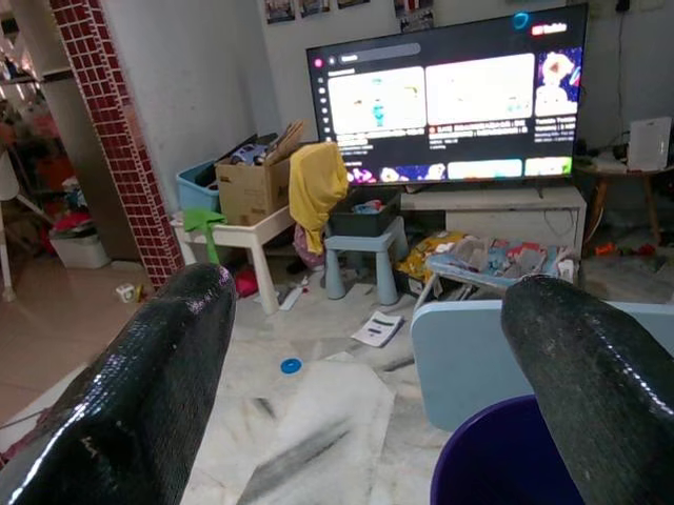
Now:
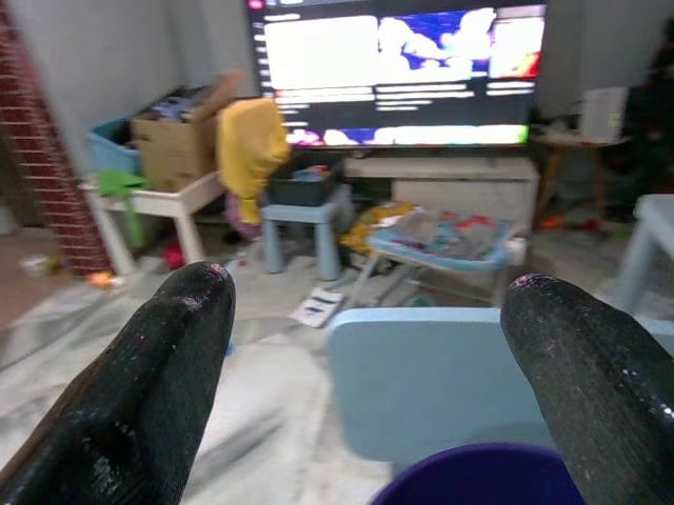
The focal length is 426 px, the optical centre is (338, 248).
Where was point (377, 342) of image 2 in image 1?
[446, 324]
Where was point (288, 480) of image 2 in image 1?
[358, 478]
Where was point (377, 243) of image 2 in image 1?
[433, 265]
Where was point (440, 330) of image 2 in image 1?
[497, 313]
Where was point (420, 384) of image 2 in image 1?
[482, 359]
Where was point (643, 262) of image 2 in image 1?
out of view
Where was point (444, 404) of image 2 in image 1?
[503, 376]
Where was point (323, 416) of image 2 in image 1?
[388, 423]
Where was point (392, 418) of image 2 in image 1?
[459, 389]
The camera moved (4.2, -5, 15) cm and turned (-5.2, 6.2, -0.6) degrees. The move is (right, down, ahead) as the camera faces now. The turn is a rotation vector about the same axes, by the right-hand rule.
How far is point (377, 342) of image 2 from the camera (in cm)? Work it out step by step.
In image 1: (446, 324)
Lens distortion: small
With the camera's turn undone = (446, 324) rotated by (5.2, -6.2, 0.6) degrees = (396, 284)
Disparity in y = 284 - 342 = -58 px
Pixels from centre = 284 - 248 = 36 px
Depth = (focal length × move down - pixels from centre × move ahead) / disparity = (426 × (-5) - 36 × 15) / (-58) = (-2130 - 540) / (-58) = -2670 / (-58) = 46.0 cm
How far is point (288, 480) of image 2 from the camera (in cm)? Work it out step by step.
In image 1: (358, 478)
Lens distortion: small
With the camera's turn undone = (358, 478) rotated by (5.2, -6.2, 0.6) degrees = (310, 430)
Disparity in y = 430 - 480 = -50 px
Pixels from centre = 430 - 248 = 182 px
Depth = (focal length × move down - pixels from centre × move ahead) / disparity = (426 × (-5) - 182 × 15) / (-50) = (-2130 - 2730) / (-50) = -4860 / (-50) = 97.2 cm
